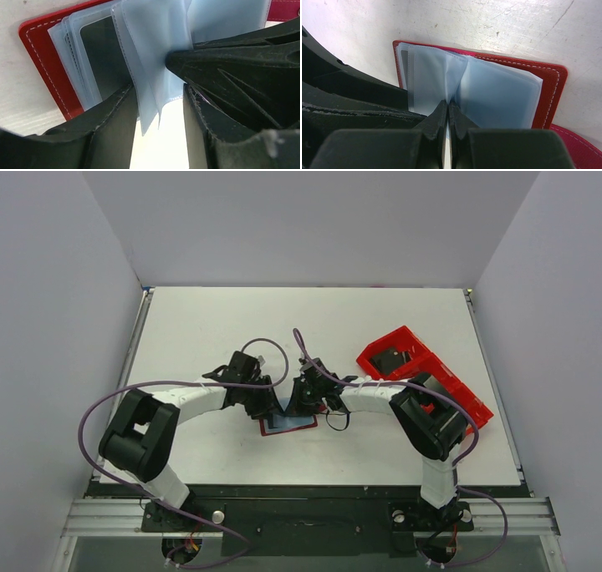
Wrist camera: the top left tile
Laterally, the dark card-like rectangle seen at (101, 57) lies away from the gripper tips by 3.1 centimeters to the left.
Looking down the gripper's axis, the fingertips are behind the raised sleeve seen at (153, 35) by 1.8 centimeters.
